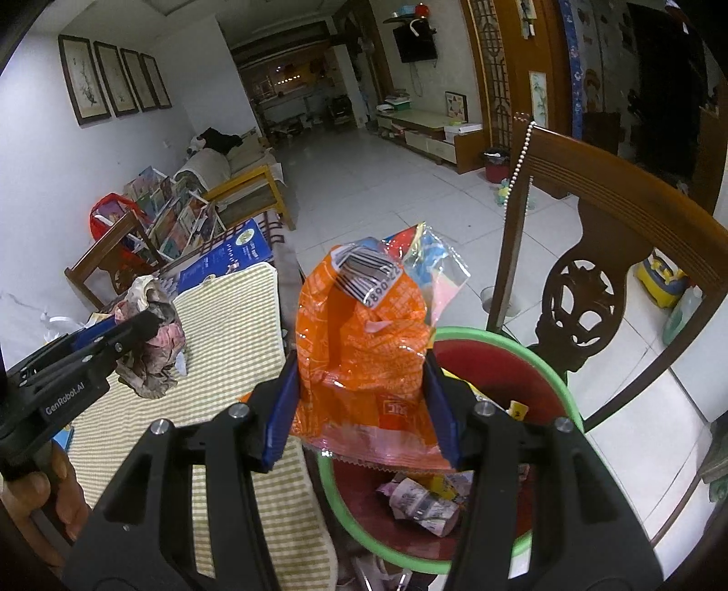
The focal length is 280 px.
Q: So which is further, the green-rimmed red bin at pixel x=542, y=368 or the wooden chair at pixel x=592, y=255?
A: wooden chair
Q: Seen from the camera, which is farther off, the orange snack bag at pixel x=364, y=346 or the surface at x=166, y=321?
A: surface at x=166, y=321
Q: is the surface at x=600, y=272 behind the surface at x=320, y=373 depth-wise
Answer yes or no.
A: Yes
Q: Guess how far the surface at x=309, y=489 is from the lens. In centimeters, please.
A: 23.0
Q: The surface at x=482, y=276 vs the surface at x=353, y=318, which is nearer the lens?
A: surface at x=353, y=318
Q: Quick one: depth of the surface at x=415, y=85? In centimeters, please.
A: 268.3
Q: How far apart, point to point, are the wooden chair at pixel x=592, y=255 and the green-rimmed red bin at pixel x=542, y=368? In centimeters, please.
A: 22.5
Q: I'd like to know the distance between the orange snack bag at pixel x=364, y=346 and the surface at x=320, y=373. In centimeters, please.
A: 2.2
